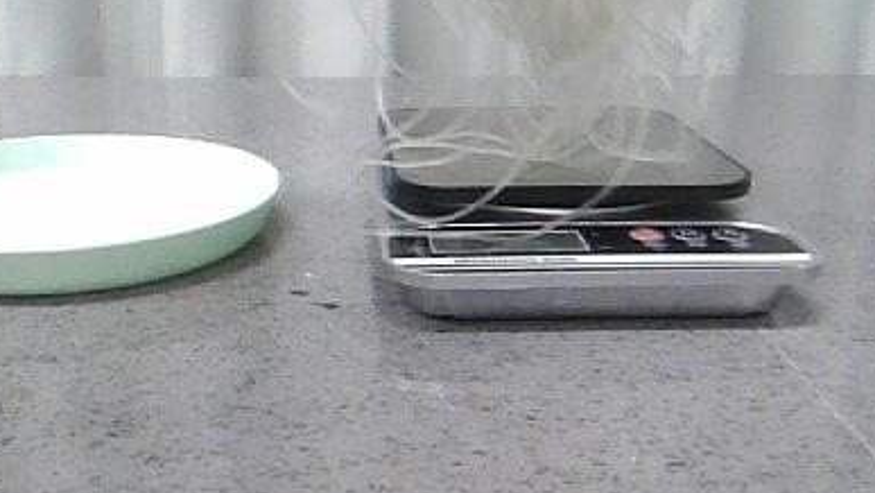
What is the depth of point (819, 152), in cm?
91.5
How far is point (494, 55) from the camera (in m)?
0.893
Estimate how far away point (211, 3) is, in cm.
83.0
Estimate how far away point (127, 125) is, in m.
0.939
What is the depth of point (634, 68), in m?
0.912
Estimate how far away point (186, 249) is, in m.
0.407
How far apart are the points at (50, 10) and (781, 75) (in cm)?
58.4
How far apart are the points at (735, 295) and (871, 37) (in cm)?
59.1
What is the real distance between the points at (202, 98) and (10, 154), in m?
0.334
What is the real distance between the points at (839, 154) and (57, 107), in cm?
62.0
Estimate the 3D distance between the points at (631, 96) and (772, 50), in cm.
11.7
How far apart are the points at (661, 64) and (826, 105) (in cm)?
13.8
